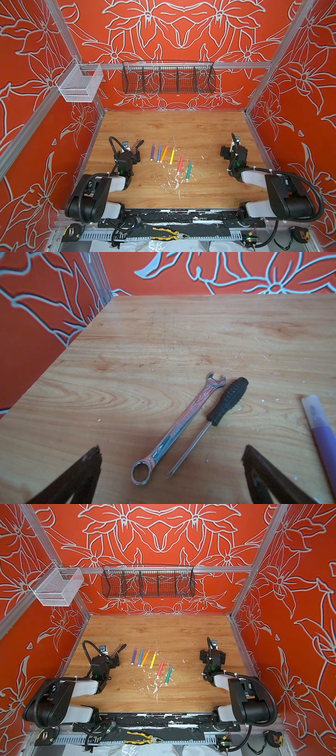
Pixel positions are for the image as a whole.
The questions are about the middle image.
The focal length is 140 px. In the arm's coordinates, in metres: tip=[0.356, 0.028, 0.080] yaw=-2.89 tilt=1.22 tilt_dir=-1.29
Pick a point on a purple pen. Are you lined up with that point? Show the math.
Purple pen: at (335, 461)
Where the gripper would land, going straight down: (175, 476)
Error right in the picture ~ 0.147 m
Error up in the picture ~ 0.003 m
Picture right, in the arm's axes = (cos(yaw), sin(yaw)) = (cos(-2.89), sin(-2.89)) = (-0.969, -0.249)
Picture up, in the arm's axes = (-sin(yaw), cos(yaw)) = (0.249, -0.969)
Move = error right * picture right + error up * picture up = 0.147 * (-0.969, -0.249) + 0.003 * (0.249, -0.969) = (-0.142, -0.040) m
Goal = tip + move = (0.356, 0.028) + (-0.142, -0.040) = (0.214, -0.012) m
Length of the move = sqrt((-0.142)**2 + (-0.040)**2) = 0.148 m
Lined up (within 0.02 m)? 0.148 >= 0.02, so no
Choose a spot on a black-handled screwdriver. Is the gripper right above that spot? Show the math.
Black-handled screwdriver: at (218, 413)
Where the gripper would land, going straight down: (175, 476)
Error right in the picture ~ 0.053 m
Error up in the picture ~ 0.054 m
Picture right, in the arm's axes = (cos(yaw), sin(yaw)) = (cos(-2.89), sin(-2.89)) = (-0.969, -0.249)
Picture up, in the arm's axes = (-sin(yaw), cos(yaw)) = (0.249, -0.969)
Move = error right * picture right + error up * picture up = 0.053 * (-0.969, -0.249) + 0.054 * (0.249, -0.969) = (-0.038, -0.066) m
Goal = tip + move = (0.356, 0.028) + (-0.038, -0.066) = (0.318, -0.038) m
Length of the move = sqrt((-0.038)**2 + (-0.066)**2) = 0.076 m
Lined up (within 0.02 m)? 0.076 >= 0.02, so no
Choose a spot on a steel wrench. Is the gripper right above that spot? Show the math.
Steel wrench: at (181, 429)
Where the gripper would land, going straight down: (175, 476)
Error right in the picture ~ 0.008 m
Error up in the picture ~ 0.043 m
Picture right, in the arm's axes = (cos(yaw), sin(yaw)) = (cos(-2.89), sin(-2.89)) = (-0.969, -0.249)
Picture up, in the arm's axes = (-sin(yaw), cos(yaw)) = (0.249, -0.969)
Move = error right * picture right + error up * picture up = 0.008 * (-0.969, -0.249) + 0.043 * (0.249, -0.969) = (0.003, -0.044) m
Goal = tip + move = (0.356, 0.028) + (0.003, -0.044) = (0.359, -0.016) m
Length of the move = sqrt(0.003**2 + (-0.044)**2) = 0.044 m
Lined up (within 0.02 m)? 0.044 >= 0.02, so no
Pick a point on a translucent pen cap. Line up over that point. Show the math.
Translucent pen cap: at (315, 411)
Where the gripper would land, going straight down: (175, 476)
Error right in the picture ~ 0.162 m
Error up in the picture ~ 0.051 m
Picture right, in the arm's axes = (cos(yaw), sin(yaw)) = (cos(-2.89), sin(-2.89)) = (-0.969, -0.249)
Picture up, in the arm's axes = (-sin(yaw), cos(yaw)) = (0.249, -0.969)
Move = error right * picture right + error up * picture up = 0.162 * (-0.969, -0.249) + 0.051 * (0.249, -0.969) = (-0.144, -0.090) m
Goal = tip + move = (0.356, 0.028) + (-0.144, -0.090) = (0.212, -0.062) m
Length of the move = sqrt((-0.144)**2 + (-0.090)**2) = 0.170 m
Lined up already (within 0.02 m)? 0.170 >= 0.02, so no
